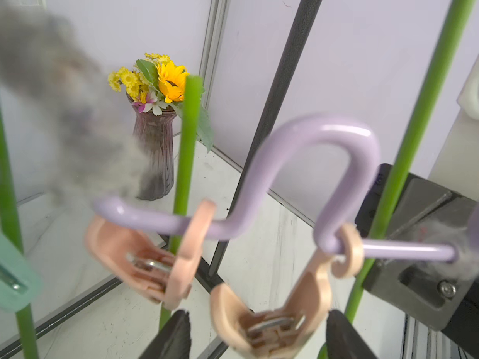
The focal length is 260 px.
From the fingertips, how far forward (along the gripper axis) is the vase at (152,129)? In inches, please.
15.7 inches

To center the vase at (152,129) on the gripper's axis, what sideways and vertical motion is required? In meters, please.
0.197 meters to the left, 0.054 meters down

